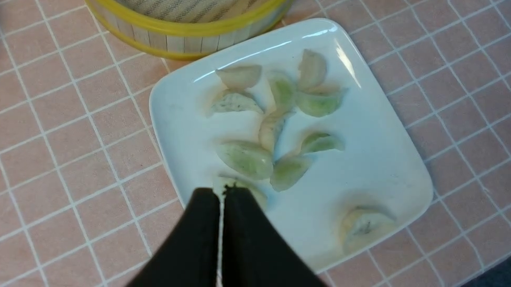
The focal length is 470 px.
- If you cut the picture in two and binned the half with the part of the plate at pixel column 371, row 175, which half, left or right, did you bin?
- right
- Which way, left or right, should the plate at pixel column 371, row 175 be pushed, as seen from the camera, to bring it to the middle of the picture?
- left
